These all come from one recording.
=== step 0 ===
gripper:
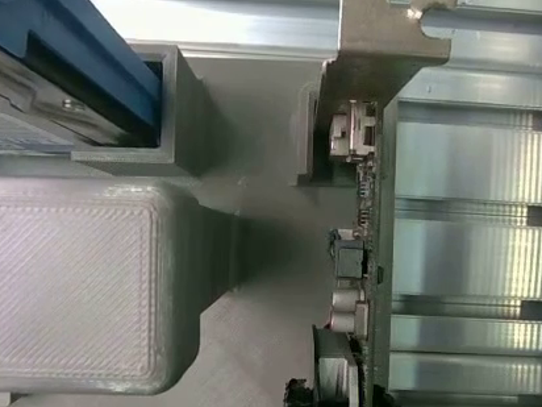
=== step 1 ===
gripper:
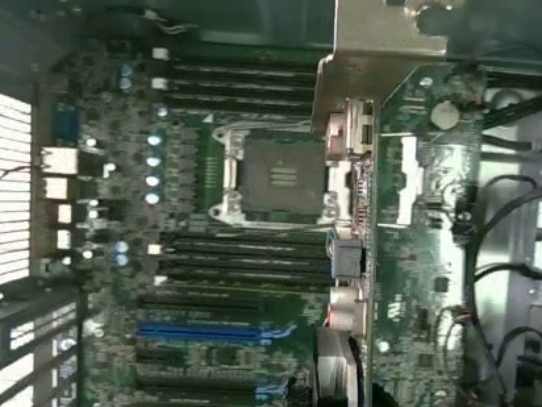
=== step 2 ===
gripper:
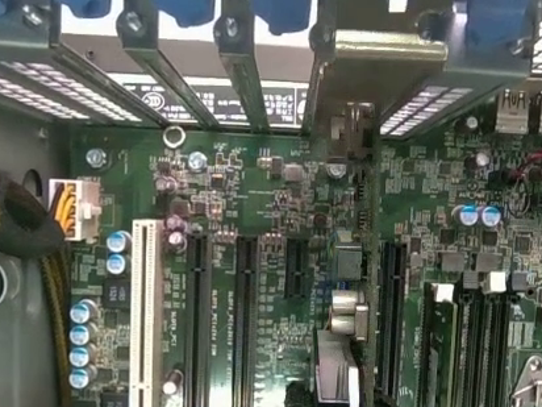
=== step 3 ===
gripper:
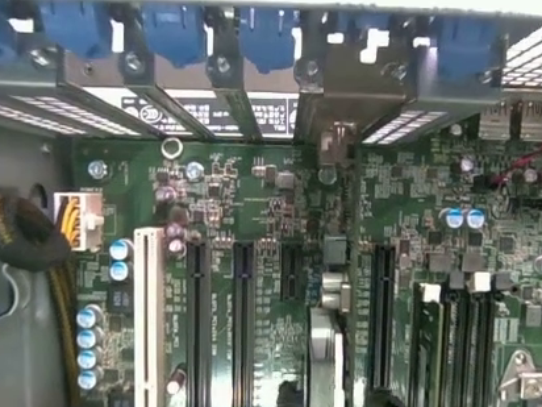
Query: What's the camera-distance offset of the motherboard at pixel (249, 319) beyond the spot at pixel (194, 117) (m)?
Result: Roughly 0.056 m
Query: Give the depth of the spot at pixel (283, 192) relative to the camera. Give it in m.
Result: Roughly 0.231 m
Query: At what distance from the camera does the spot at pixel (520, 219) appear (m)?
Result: Roughly 0.228 m
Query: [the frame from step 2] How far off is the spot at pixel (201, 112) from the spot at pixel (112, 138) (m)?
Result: Roughly 0.053 m
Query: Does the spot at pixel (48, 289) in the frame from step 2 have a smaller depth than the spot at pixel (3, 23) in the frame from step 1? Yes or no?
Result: Yes
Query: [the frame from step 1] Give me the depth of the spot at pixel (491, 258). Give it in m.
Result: Roughly 0.381 m
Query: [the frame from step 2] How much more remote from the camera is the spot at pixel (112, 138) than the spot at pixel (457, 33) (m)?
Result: Roughly 0.114 m
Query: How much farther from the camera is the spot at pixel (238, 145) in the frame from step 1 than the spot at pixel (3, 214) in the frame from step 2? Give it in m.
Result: 0.216 m
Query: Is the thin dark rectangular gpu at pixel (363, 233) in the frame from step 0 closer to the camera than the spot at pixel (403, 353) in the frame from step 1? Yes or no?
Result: Yes
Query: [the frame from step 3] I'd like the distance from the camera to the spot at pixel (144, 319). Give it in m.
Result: Roughly 0.221 m
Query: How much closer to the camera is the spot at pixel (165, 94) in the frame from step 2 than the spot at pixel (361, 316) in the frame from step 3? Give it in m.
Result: 0.064 m
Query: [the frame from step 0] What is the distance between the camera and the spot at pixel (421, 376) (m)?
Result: Roughly 0.206 m
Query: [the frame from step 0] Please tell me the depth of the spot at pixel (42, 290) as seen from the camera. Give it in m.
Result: Roughly 0.066 m
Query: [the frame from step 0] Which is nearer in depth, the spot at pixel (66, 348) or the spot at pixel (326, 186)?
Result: The spot at pixel (66, 348)
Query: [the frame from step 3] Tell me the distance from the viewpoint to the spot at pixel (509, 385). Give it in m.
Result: Roughly 0.226 m
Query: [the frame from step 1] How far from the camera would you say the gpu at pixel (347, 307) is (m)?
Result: Roughly 0.144 m
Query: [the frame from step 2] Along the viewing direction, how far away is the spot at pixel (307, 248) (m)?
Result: Roughly 0.217 m
